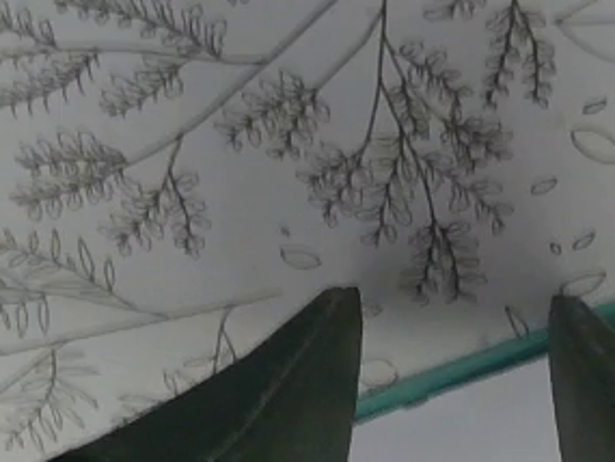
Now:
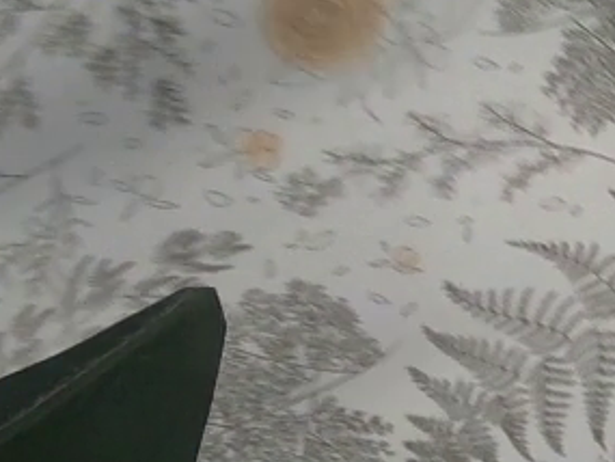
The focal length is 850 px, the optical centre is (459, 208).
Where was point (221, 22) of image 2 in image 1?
[587, 151]
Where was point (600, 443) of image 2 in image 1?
out of view
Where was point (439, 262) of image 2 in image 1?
out of view
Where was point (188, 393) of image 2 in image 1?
on the gripper
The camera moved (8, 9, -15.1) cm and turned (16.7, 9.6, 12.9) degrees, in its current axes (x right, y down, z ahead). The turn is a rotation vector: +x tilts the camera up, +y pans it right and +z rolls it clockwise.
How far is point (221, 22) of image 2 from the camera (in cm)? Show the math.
Match in image 1: (587, 151)
Lens distortion: small
With the camera's turn undone = (587, 151) rotated by (-16.7, -9.6, -12.9) degrees = (457, 388)
Shift in y = 388 - 22 = 366 px
Pixels from centre = 388 - 208 = 180 px
Depth = (focal length * move down - pixels from centre * move ahead) / shift = (850 * 9 - 180 * (-15.1)) / 366 = (7650 - (-2718)) / 366 = 10368 / 366 = 28.3 cm
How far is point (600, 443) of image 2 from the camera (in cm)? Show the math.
Match in image 1: out of view, so can't triangulate
Depth by eye: about 35.1 cm
